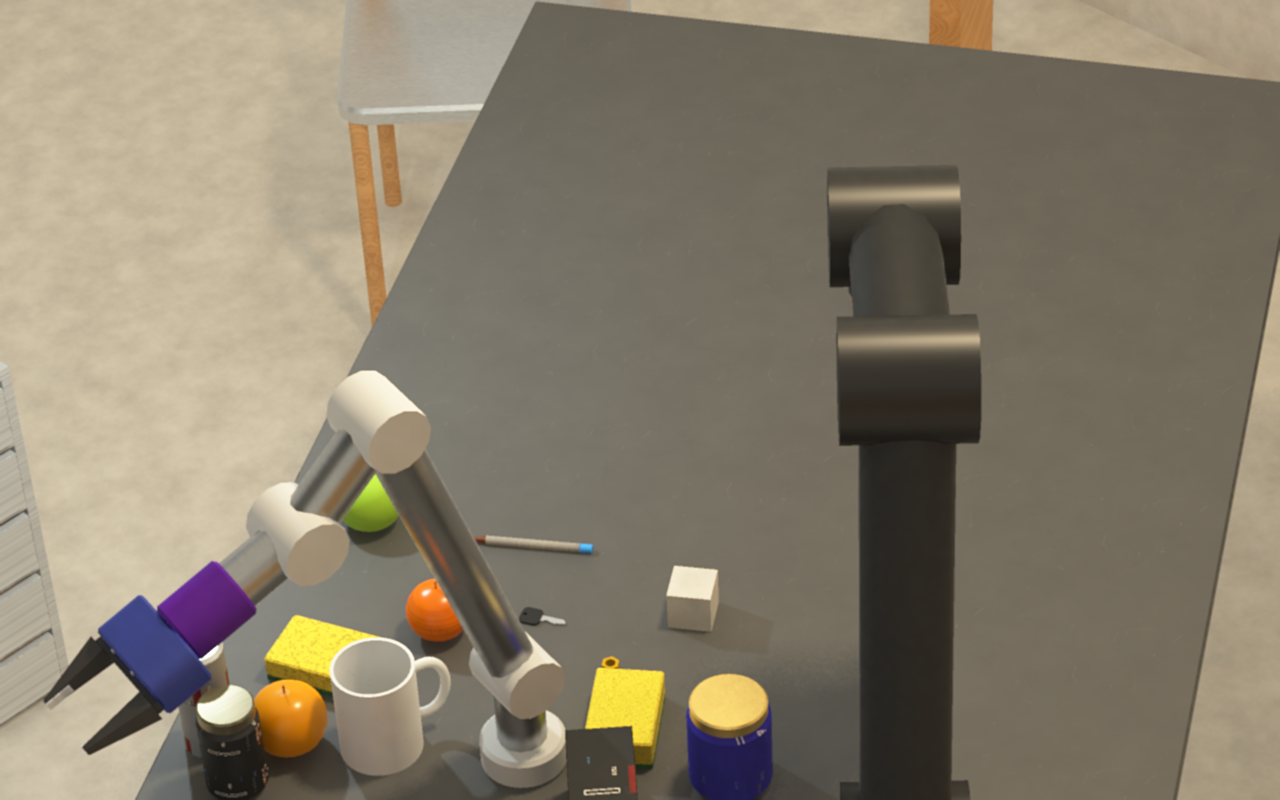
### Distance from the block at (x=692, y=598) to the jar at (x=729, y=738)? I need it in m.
0.25

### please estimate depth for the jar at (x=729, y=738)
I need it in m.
3.28

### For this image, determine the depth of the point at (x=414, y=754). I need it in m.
3.39

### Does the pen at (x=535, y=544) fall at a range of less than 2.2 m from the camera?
no

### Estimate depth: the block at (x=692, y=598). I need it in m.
3.49

